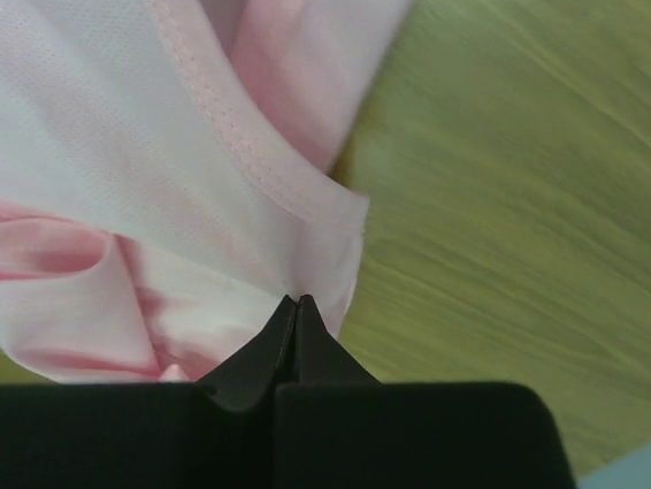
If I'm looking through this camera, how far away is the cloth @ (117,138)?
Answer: 13.7 cm
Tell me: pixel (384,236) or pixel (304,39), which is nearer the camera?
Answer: pixel (304,39)
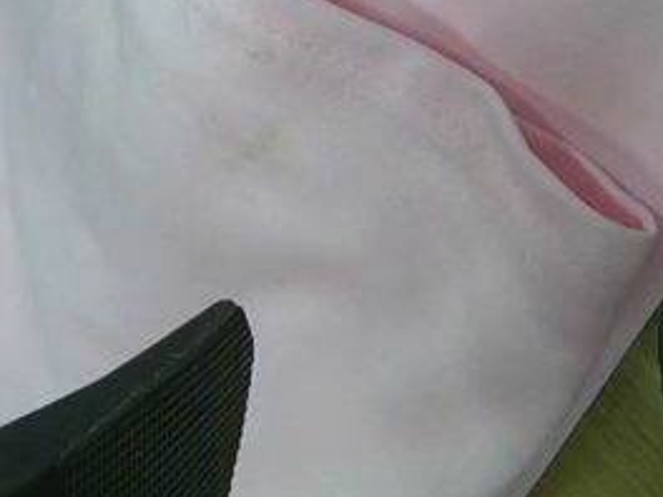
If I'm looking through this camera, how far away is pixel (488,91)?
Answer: 17.7 cm
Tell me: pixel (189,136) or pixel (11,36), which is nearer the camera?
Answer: pixel (189,136)
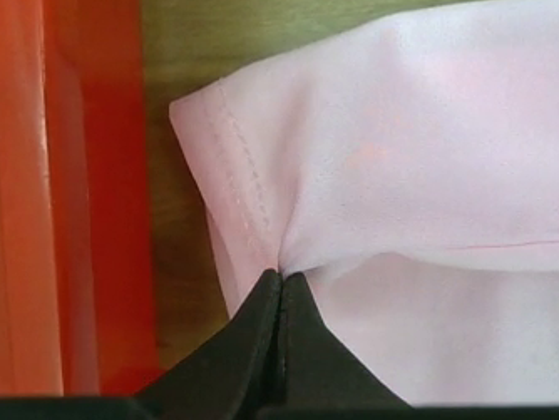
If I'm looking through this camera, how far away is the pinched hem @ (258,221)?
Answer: 19.2 cm
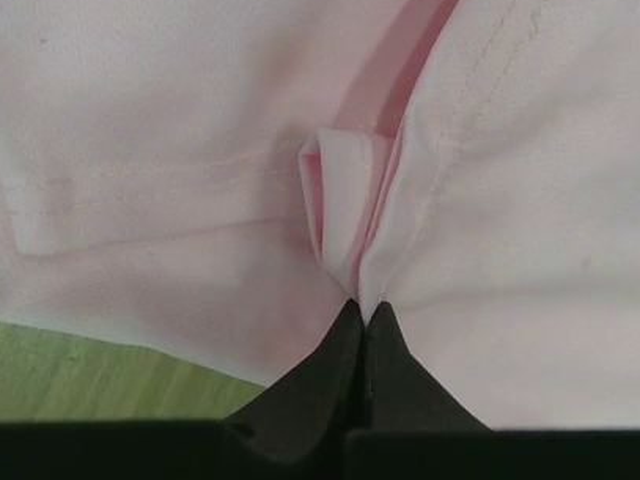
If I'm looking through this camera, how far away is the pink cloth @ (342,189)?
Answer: 15.0 cm
